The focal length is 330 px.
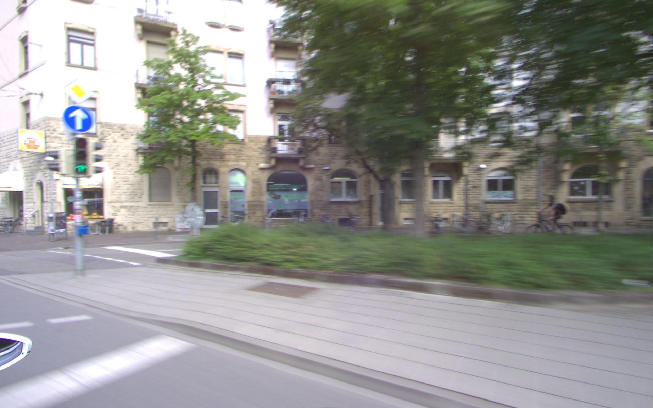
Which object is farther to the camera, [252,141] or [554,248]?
[252,141]

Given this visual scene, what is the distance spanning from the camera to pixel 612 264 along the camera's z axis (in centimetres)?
475

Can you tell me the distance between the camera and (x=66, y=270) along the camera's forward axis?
336 inches

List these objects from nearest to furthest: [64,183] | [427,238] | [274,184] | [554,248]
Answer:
[554,248] → [427,238] → [64,183] → [274,184]

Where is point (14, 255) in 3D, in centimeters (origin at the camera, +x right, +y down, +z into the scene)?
(-1026, 144, 1096)

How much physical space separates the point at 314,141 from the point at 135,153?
33.6 feet

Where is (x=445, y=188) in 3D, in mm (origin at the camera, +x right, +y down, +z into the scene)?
(8214, -1422, 23154)

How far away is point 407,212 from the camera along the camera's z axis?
22408 millimetres

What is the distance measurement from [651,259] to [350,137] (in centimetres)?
599

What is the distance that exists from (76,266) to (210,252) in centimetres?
407

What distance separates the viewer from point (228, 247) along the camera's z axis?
7.85 metres

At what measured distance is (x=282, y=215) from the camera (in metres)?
26.7

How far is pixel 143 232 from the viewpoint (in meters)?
18.5

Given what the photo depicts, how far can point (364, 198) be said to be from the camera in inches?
878

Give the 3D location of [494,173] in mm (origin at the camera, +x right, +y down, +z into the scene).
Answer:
(10970, -2315, 21925)

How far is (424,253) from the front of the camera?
5827 mm

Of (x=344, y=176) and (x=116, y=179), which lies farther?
(x=344, y=176)

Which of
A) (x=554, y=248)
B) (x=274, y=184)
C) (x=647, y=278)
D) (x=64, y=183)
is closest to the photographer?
(x=647, y=278)

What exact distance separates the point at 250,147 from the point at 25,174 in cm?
1264

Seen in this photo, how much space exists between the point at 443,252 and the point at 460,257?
2.97 ft

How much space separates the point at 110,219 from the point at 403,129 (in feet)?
58.6

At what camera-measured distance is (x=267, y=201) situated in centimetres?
2154
